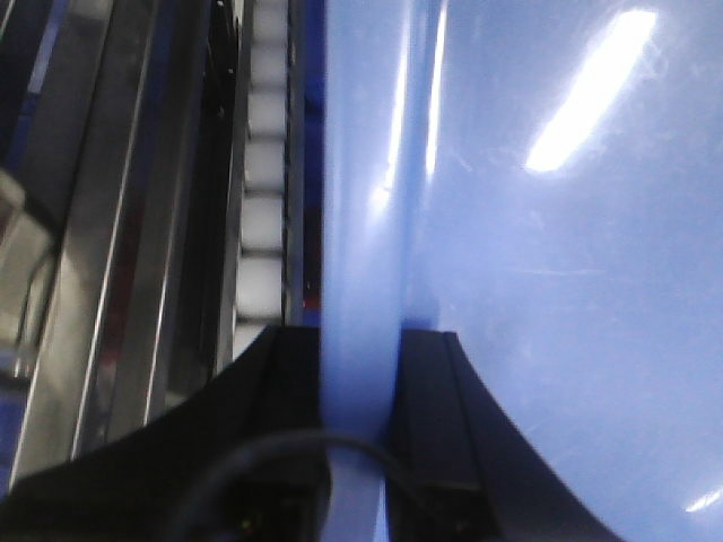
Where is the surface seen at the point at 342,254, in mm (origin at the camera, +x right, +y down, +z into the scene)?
(-1, 1, 89)

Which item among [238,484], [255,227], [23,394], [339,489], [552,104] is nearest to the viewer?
[238,484]

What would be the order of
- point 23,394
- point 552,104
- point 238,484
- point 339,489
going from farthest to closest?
point 23,394, point 552,104, point 339,489, point 238,484

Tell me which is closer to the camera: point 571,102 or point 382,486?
point 382,486

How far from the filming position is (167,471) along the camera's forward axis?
6.4 cm

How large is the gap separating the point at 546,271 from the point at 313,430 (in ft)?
0.252

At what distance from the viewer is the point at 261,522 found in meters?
0.069

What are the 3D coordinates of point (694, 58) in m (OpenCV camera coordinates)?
(0.089, -0.048, 0.144)

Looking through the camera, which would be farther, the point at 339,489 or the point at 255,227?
the point at 255,227

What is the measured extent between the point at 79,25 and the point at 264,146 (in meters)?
0.125

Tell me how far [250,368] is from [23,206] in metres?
0.196

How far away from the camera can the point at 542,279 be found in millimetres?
134

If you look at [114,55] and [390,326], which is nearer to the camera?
[390,326]

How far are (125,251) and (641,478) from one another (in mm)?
239

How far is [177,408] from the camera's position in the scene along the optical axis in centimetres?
7.9

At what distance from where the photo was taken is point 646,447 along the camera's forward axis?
0.160 meters

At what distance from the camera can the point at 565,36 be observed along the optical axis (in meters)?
0.124

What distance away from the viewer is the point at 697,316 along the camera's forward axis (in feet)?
0.490

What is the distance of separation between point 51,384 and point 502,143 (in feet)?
0.736

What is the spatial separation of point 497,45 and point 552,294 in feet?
0.195

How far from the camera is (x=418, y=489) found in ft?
0.229

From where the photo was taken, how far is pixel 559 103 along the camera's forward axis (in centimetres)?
12.8

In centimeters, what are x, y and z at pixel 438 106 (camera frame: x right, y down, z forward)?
(2.1, -3.3, 13.1)
